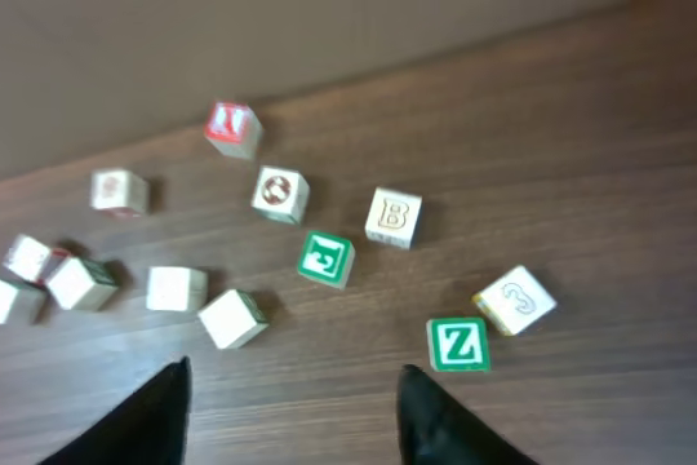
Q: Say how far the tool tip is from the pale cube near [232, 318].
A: 19.6 centimeters
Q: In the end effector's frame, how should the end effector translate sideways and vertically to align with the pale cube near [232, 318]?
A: left: 4.3 centimeters, down: 10.1 centimeters
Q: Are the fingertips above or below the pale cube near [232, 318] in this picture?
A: below
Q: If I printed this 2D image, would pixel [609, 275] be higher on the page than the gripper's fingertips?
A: yes
